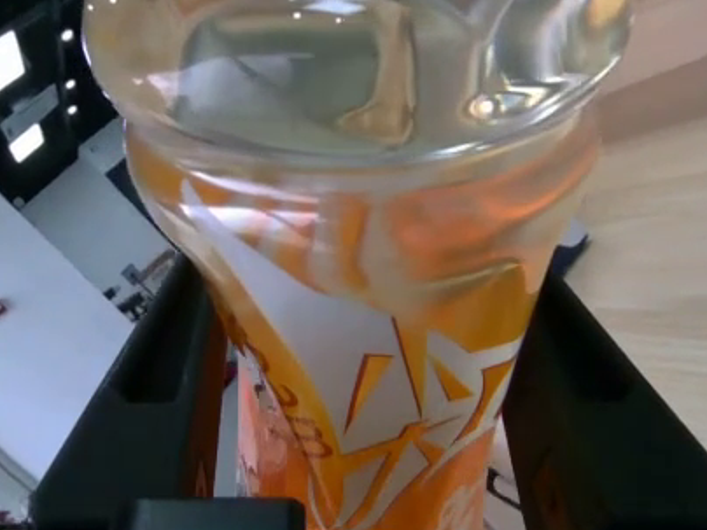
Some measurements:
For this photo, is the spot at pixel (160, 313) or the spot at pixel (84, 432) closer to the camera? the spot at pixel (84, 432)
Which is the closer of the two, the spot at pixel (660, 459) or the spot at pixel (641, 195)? the spot at pixel (660, 459)
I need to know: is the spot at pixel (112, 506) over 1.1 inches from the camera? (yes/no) yes
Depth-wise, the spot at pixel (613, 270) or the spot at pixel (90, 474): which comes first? the spot at pixel (90, 474)
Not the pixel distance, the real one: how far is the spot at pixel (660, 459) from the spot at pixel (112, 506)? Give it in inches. 2.6 inches
